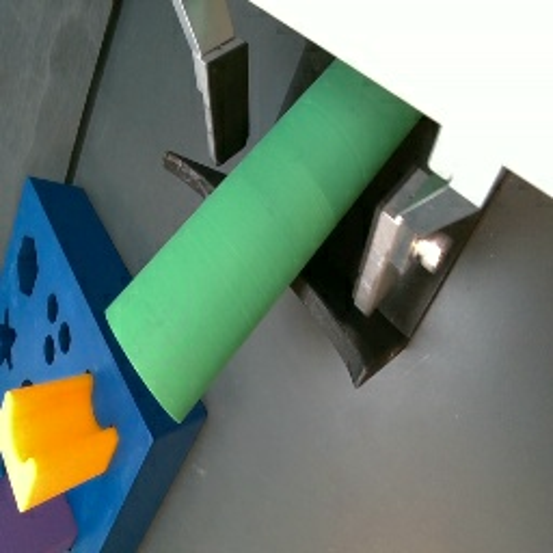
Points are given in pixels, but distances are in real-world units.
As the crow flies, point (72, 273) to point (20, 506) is 12.1 centimeters.
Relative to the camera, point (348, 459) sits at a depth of 19.1 centimeters.
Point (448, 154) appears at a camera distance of 9.2 centimeters.
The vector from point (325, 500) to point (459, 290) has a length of 11.7 centimeters.
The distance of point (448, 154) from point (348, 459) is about 14.3 centimeters.
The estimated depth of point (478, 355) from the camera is 15.8 centimeters.
